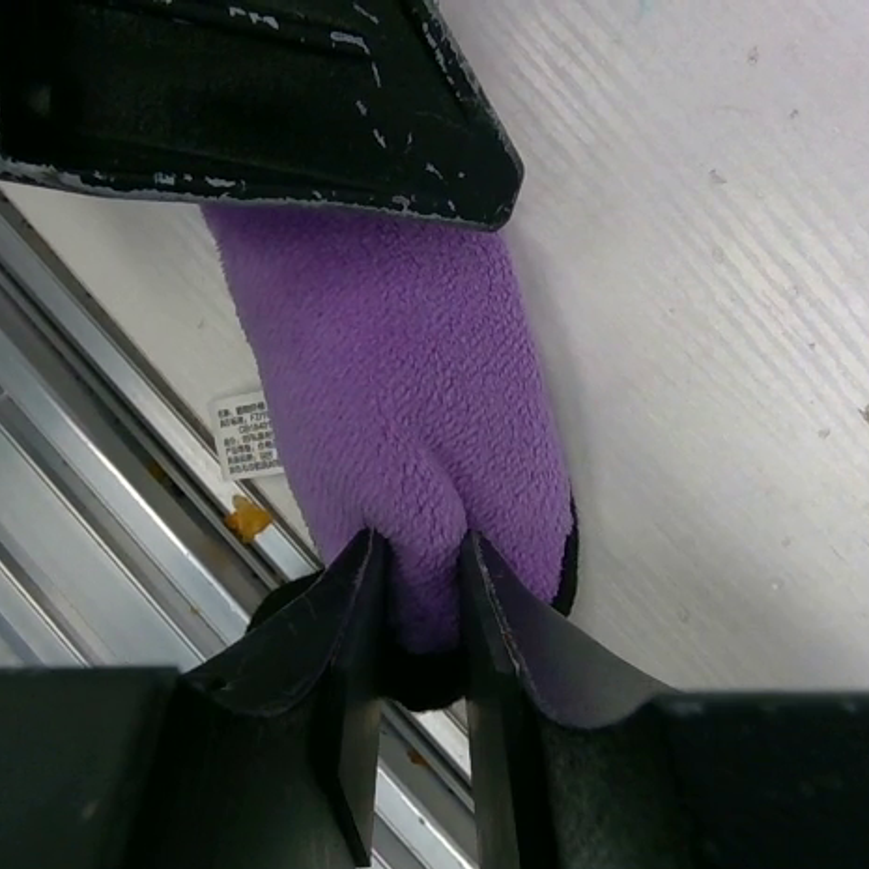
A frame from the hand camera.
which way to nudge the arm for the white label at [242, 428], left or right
left

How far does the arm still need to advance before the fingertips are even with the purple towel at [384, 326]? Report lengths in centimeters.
2.4

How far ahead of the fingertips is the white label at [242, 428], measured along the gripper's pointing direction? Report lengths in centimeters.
4.1

